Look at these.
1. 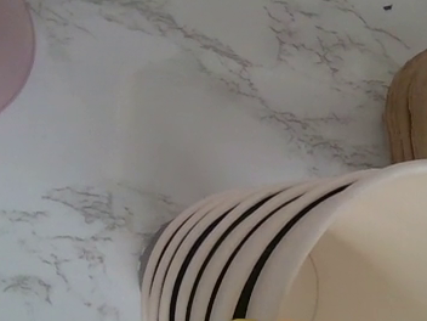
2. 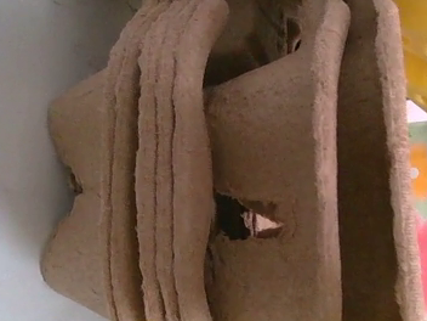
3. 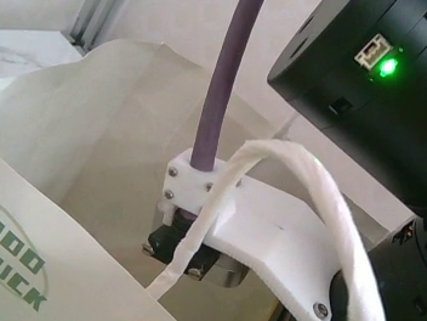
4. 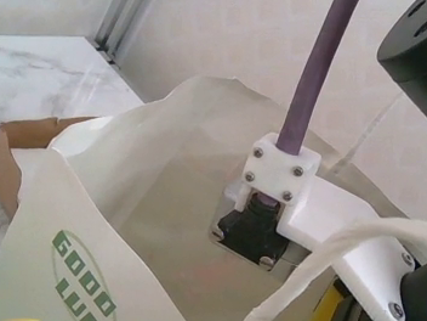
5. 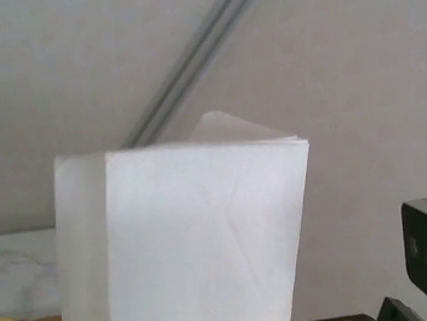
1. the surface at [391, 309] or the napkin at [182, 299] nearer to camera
The napkin at [182, 299]
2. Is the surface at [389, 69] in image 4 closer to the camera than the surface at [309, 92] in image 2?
No
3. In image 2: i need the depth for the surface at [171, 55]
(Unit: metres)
Approx. 0.106 m
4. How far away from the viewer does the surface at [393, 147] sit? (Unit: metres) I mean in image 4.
Approx. 0.572 m
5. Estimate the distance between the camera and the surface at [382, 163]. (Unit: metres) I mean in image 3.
Approx. 0.117 m
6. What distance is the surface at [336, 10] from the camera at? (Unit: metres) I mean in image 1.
Approx. 0.329 m
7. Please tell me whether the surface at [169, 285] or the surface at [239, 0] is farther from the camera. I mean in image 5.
The surface at [239, 0]
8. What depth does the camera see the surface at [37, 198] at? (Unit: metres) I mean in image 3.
Approx. 0.126 m
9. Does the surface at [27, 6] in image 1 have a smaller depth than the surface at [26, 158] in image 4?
Yes
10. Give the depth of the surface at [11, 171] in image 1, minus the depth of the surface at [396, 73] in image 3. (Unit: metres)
0.175 m
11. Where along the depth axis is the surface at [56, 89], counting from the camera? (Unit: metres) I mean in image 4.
Approx. 0.598 m
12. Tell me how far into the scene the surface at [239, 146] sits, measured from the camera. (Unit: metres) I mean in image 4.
Approx. 0.228 m
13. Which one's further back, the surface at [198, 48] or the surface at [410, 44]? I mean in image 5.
The surface at [198, 48]
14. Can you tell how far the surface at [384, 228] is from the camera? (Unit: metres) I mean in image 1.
Approx. 0.146 m
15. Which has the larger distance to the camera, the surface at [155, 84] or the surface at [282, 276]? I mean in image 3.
The surface at [155, 84]
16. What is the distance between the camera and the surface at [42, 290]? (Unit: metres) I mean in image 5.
Approx. 0.728 m
